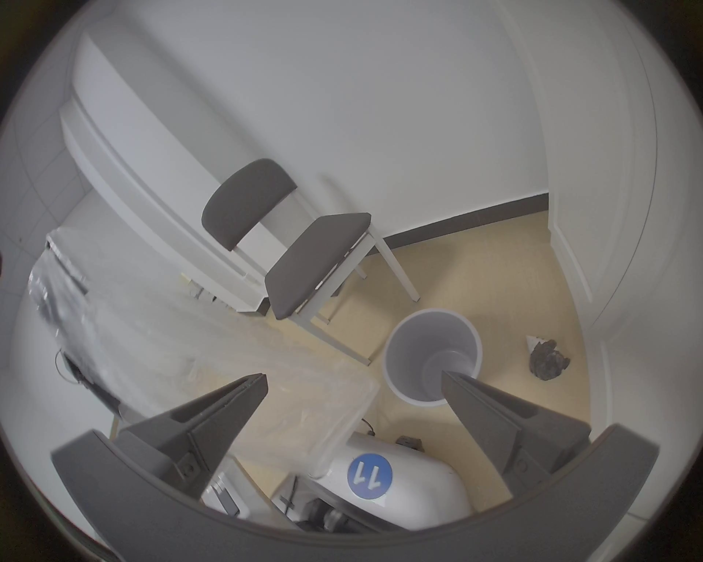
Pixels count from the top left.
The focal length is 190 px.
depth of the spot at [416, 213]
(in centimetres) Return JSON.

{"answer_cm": 85.2}

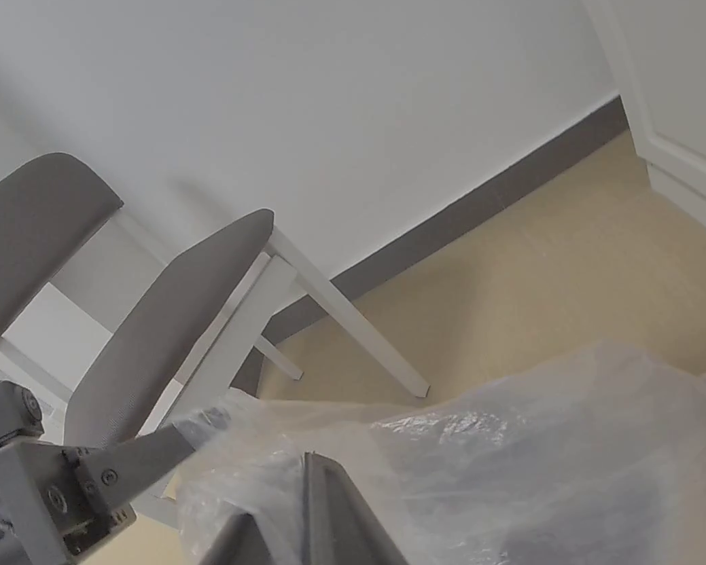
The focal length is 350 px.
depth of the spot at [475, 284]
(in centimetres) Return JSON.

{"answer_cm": 73.6}

